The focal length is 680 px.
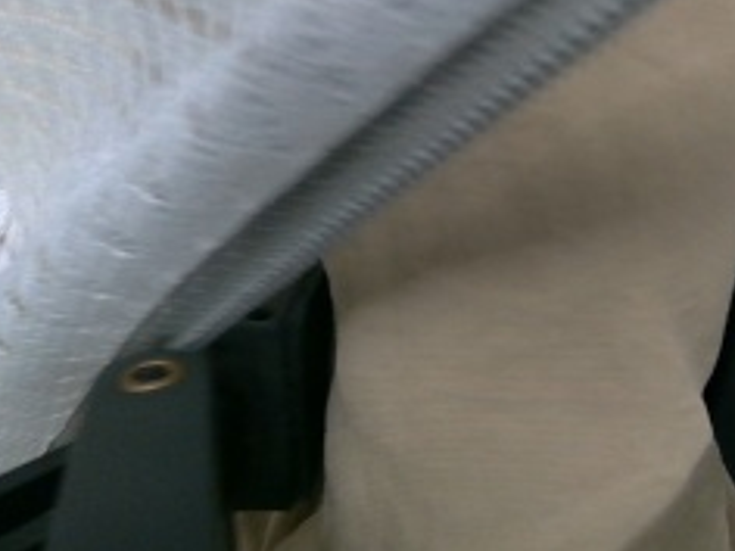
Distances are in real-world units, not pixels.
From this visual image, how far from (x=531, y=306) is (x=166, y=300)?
0.040 meters

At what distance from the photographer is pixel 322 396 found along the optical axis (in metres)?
0.084

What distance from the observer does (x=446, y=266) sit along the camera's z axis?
0.069m

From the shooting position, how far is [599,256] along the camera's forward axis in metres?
0.066

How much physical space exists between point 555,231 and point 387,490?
3.0 centimetres

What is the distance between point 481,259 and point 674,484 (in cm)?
2.8

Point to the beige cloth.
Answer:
(518, 350)

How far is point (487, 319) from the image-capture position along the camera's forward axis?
67 millimetres

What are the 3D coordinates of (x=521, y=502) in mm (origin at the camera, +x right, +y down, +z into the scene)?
(14, 21, 62)

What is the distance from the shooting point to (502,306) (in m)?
0.067

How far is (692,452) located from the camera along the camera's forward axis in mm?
61

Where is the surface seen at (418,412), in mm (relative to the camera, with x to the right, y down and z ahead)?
(5, 13, 66)

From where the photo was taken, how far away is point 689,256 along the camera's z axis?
0.067 metres

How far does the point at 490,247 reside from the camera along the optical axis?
0.068 meters
